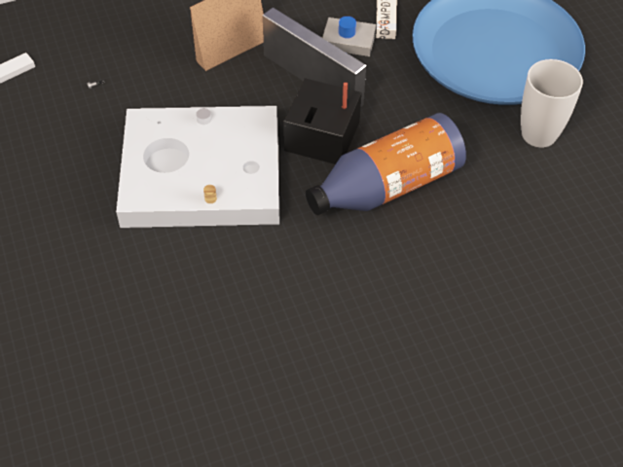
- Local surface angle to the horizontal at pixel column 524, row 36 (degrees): 0
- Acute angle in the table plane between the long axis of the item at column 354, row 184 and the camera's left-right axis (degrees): 30
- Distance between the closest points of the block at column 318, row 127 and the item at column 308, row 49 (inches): 0.4
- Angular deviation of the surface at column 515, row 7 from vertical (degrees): 66
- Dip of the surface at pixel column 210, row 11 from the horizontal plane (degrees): 77
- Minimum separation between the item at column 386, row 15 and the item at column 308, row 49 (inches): 3.9
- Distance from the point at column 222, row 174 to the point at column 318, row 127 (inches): 4.7
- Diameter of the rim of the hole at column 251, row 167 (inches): 0.7
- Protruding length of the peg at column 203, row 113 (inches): 0.4
